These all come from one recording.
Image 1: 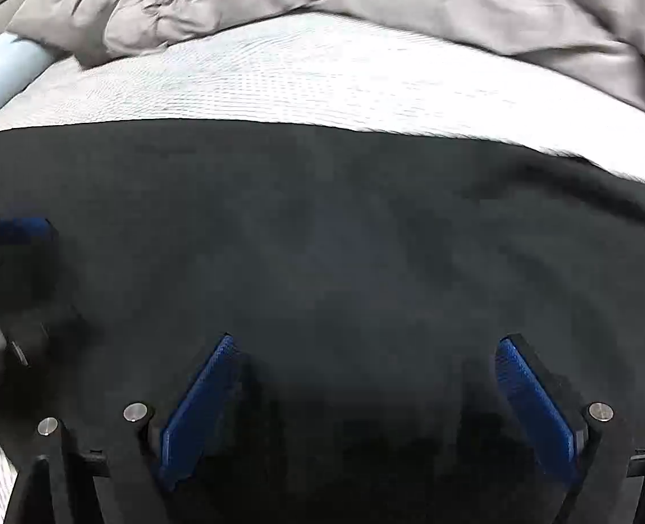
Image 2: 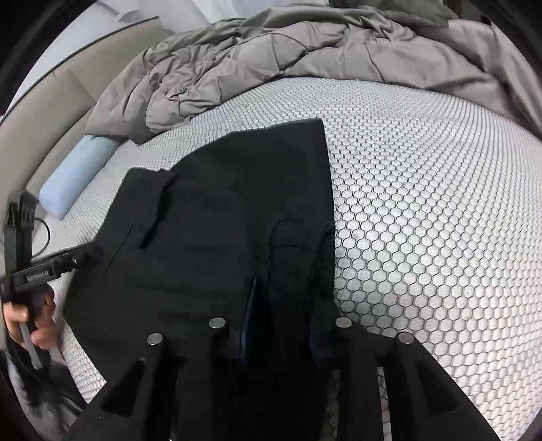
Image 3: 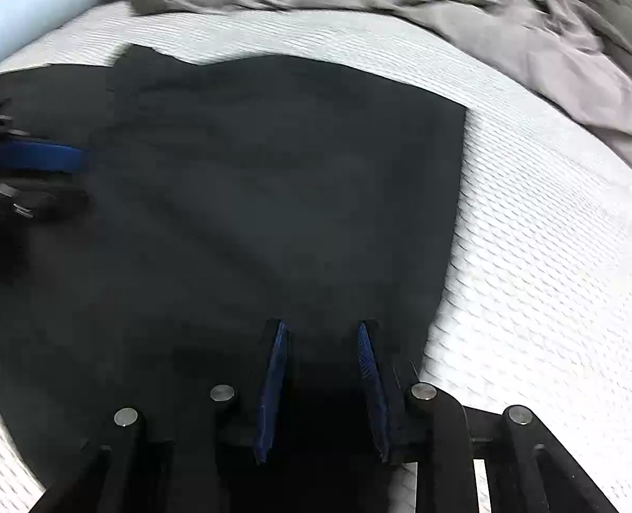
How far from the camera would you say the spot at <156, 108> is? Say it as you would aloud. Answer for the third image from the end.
Thirty-three centimetres
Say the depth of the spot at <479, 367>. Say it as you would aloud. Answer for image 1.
Thirteen centimetres
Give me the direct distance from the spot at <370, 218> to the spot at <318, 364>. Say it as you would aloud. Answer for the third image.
Eight centimetres
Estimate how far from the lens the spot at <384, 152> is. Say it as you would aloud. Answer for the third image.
Nineteen centimetres
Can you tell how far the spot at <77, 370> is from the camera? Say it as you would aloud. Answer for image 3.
Ten centimetres
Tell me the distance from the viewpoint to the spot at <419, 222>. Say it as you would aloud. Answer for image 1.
Eighteen centimetres
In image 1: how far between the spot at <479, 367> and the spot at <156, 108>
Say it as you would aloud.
Thirty-nine centimetres
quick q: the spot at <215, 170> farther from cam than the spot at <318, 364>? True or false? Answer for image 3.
True
